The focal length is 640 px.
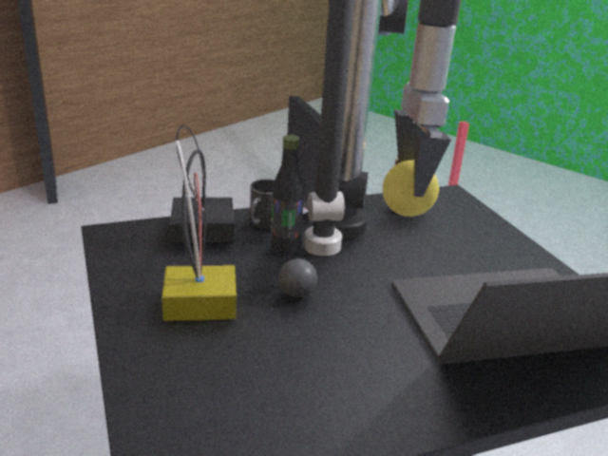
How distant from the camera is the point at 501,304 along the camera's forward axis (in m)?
0.859

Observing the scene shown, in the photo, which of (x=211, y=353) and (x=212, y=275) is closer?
(x=211, y=353)

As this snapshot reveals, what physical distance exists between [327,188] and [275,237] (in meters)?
0.140

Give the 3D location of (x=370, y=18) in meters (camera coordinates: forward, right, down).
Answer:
(1.158, 0.120, -0.380)

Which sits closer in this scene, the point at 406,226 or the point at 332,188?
the point at 332,188

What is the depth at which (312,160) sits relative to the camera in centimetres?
295.9

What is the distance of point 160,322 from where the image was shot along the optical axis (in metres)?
1.028

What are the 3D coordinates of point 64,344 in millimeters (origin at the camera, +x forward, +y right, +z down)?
(2225, -837, 406)

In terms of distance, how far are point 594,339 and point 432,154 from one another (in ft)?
1.704

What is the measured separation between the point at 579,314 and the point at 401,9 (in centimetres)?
68.7

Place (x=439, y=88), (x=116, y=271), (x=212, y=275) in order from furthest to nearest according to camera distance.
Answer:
(x=116, y=271) > (x=212, y=275) > (x=439, y=88)

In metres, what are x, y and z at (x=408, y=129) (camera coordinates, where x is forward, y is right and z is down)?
(0.769, 0.127, -0.119)

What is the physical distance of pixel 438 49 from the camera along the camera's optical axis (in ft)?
2.228

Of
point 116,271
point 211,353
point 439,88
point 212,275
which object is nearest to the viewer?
point 439,88

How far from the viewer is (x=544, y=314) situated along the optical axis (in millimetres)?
908

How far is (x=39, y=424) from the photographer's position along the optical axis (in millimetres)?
1898

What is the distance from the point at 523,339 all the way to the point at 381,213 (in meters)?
0.529

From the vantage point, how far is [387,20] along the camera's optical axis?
1.282 metres

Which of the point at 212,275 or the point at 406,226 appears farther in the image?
the point at 406,226

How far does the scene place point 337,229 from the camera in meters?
1.292

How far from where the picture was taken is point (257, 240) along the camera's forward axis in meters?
1.282

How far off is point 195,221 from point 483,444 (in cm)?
66.9

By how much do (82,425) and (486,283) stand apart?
1501 millimetres
